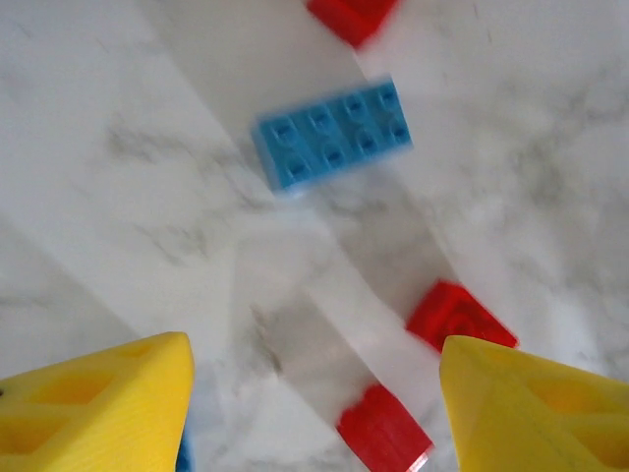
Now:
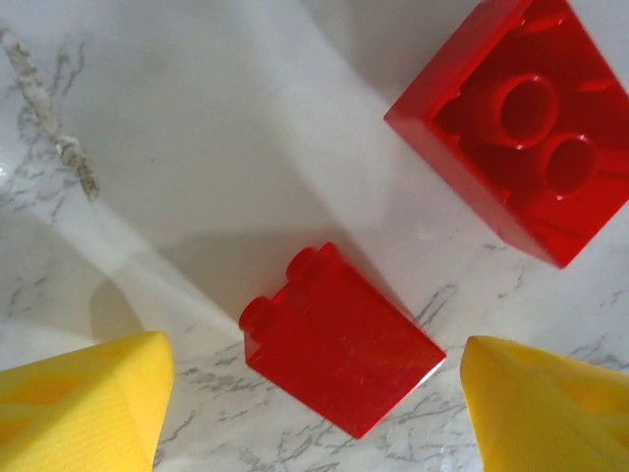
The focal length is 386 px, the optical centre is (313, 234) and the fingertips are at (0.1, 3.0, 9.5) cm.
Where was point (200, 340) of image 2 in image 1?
[315, 440]
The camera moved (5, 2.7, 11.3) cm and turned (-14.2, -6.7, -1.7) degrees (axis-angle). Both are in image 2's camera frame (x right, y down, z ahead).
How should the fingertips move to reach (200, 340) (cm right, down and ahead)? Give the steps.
Match in image 1: (315, 440)
Lens distortion: small
Without the rotation = (315, 440) rotated by (14.2, 6.7, 1.7) degrees = (354, 331)
Parallax in x = 354 - 200 = 154 px
Pixels from centre = 354 - 313 = 41 px
Depth = (focal length * move right - pixels from centre * move ahead) / parallax = (386 * 5 - 41 * 11.3) / 154 = (1930 - 463.3) / 154 = 1466.7 / 154 = 9.5 cm
Right of the camera = (x - centre x) * depth / focal length = (200 - 313) * 9.5 / 386 = -2.8 cm
Down from the camera = (y - centre y) * depth / focal length = (340 - 234) * 9.5 / 386 = 2.6 cm
From the fingertips = (right, down, depth) - fingertips = (-2.8, 2.6, 9.5) - (0.1, 3.0, 9.5) = (-2.9, -0.4, 0.0) cm
Is that point where the fingertips would close? maybe
